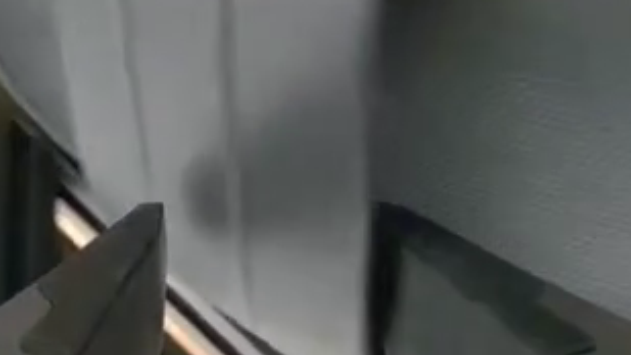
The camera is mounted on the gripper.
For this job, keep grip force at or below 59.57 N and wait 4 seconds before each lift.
### The spot at pixel x=50, y=288 is how far from the camera?
I'd estimate 2.8 in.

### The spot at x=225, y=52 is it farther from camera than the spot at pixel x=78, y=74?
no

### Depth estimate for the spot at pixel x=254, y=27, please.
Looks like 3.5 in.

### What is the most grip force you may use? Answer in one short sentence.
The most grip force I may use is 59.57 N.

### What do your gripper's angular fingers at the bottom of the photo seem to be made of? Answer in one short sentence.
They seem to be made of plastic or rubber.

### From where the camera is, is the spot at pixel x=288, y=21 the more distant one compared to the spot at pixel x=17, y=272?
no

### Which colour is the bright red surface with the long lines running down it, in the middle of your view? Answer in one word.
Grey

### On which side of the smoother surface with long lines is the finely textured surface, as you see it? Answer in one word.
Right

